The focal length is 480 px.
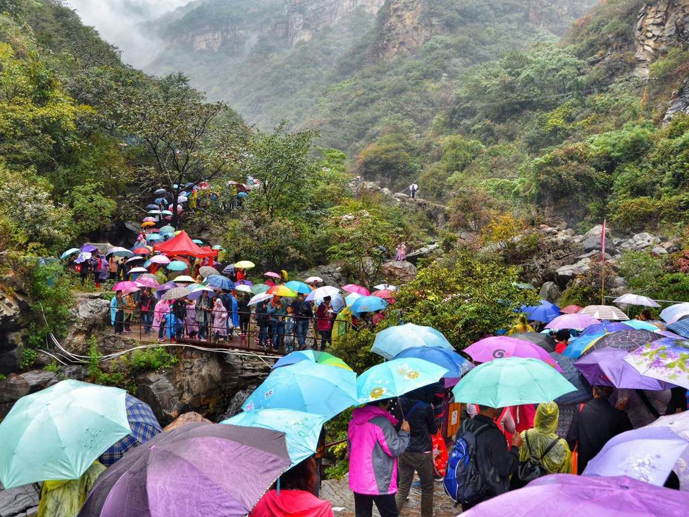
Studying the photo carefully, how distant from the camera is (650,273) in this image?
11998 mm

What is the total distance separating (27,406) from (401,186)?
32002 millimetres

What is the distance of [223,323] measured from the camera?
12.2 m

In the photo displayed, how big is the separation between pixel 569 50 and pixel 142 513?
39496 millimetres

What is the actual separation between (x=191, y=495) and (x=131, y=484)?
404 millimetres

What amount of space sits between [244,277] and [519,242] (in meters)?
9.21

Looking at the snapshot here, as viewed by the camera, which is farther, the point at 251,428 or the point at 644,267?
the point at 644,267

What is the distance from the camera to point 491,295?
966 cm

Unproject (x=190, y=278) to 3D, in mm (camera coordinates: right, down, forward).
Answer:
(-3990, 529, 12459)

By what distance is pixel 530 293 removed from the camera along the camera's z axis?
1033 cm

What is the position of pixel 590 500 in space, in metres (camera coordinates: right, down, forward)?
(0.92, 0.91, 1.85)

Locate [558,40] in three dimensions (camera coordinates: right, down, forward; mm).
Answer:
(19329, -19716, 44516)

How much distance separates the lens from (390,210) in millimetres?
22867

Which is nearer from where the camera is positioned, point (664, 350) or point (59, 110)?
point (664, 350)

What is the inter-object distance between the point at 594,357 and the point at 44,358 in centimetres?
1164

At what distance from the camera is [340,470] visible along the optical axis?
878 centimetres

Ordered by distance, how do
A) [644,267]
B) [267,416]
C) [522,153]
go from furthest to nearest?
[522,153]
[644,267]
[267,416]

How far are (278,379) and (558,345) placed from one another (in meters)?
5.12

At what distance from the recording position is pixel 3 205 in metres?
12.8

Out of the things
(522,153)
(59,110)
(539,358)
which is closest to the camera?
(539,358)

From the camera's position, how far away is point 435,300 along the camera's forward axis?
33.8 ft

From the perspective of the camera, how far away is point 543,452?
4.06 m

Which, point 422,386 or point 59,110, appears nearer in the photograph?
point 422,386
